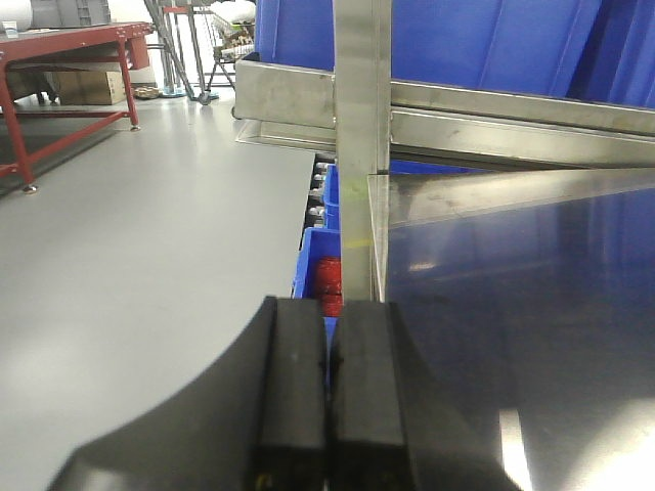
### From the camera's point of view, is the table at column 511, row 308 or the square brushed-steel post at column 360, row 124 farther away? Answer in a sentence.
Looking at the square brushed-steel post at column 360, row 124 and the table at column 511, row 308, the one further back is the square brushed-steel post.

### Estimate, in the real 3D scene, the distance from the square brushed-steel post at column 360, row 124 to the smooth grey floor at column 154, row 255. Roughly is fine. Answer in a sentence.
The segment joining the square brushed-steel post at column 360, row 124 and the smooth grey floor at column 154, row 255 has a length of 144 cm.

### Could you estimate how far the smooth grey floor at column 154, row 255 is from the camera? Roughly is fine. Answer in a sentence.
From the viewpoint of this photo, the smooth grey floor at column 154, row 255 is 186 cm away.

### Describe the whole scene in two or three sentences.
A dark gripper reaches in from the bottom of the view, beside a shiny metal surface and an upright metal post. Blue bins or panels stand behind the metalwork, and more blue containers can be seen lower down, one with something red in it. On the left, a smooth grey floor stretches back to a red-framed bench with a cardboard box beneath it.

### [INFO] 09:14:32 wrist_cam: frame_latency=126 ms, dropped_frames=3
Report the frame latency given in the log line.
The frame latency is 126 ms.

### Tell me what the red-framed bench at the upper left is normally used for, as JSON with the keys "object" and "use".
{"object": "red-framed bench", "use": "holding items and giving a raised surface to work on"}

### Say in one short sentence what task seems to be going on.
No clear task is under way; the gripper is just held near a bare metal surface with nothing visible in its grasp.

